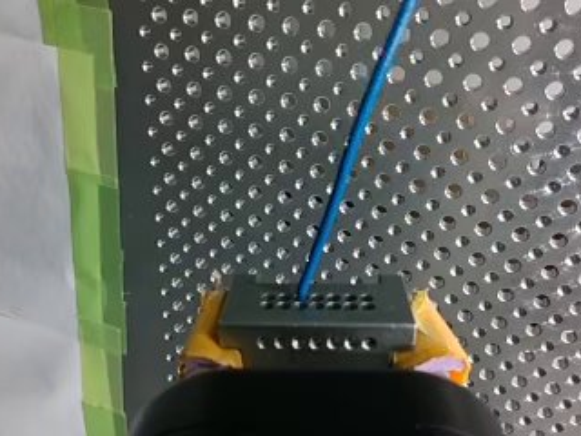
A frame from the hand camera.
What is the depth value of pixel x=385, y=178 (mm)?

325 mm, roughly.

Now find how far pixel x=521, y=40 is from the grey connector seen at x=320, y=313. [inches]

That's roughly 8.5 in.

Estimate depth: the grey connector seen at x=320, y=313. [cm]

It's about 11.6 cm away.

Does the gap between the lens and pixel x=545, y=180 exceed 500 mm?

No

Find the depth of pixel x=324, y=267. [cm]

Its depth is about 35.6 cm.

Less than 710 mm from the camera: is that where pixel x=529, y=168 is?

Yes

